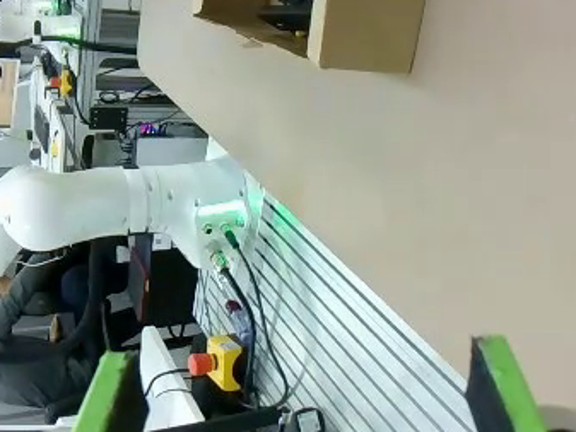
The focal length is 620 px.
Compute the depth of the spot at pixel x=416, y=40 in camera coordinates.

43.3 cm

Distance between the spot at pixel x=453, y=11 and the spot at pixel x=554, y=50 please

9.2 cm

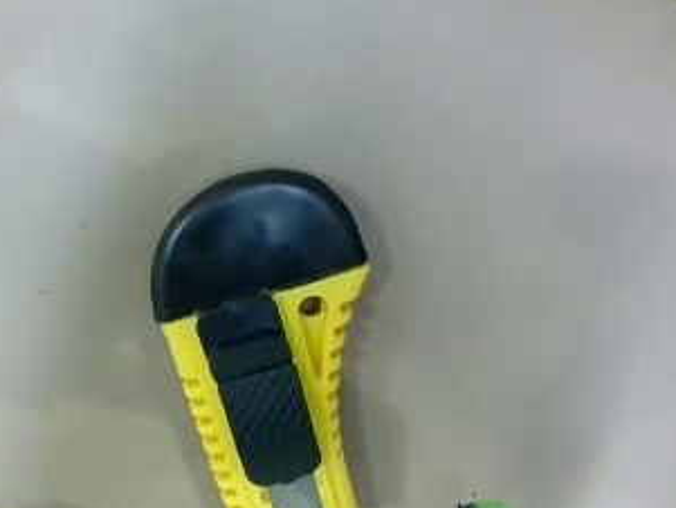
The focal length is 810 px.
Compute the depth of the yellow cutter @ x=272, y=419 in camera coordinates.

14.0 cm

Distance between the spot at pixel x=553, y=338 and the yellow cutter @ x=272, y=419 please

6.0 cm

